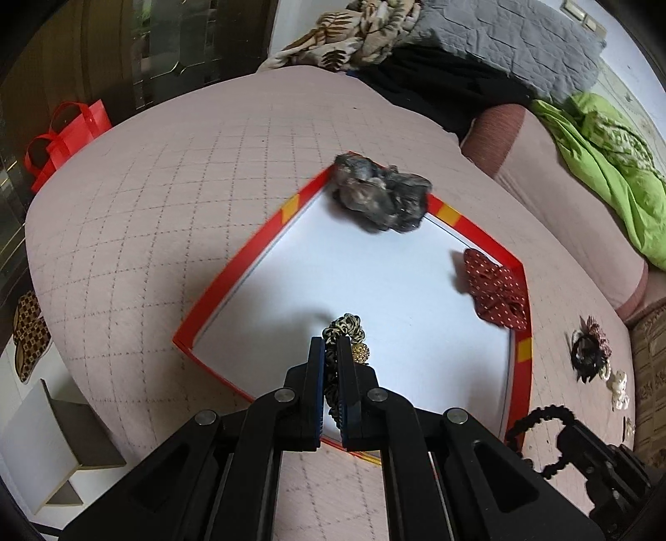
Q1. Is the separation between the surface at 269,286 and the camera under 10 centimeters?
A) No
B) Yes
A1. A

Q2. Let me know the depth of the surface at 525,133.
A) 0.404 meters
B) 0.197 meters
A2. A

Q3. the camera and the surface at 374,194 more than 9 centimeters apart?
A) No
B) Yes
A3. B

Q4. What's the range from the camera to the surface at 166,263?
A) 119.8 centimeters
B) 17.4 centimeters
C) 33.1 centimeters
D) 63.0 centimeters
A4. B

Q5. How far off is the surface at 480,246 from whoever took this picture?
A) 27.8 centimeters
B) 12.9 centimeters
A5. A

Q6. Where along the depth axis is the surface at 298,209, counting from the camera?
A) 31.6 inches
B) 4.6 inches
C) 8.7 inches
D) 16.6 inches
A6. C

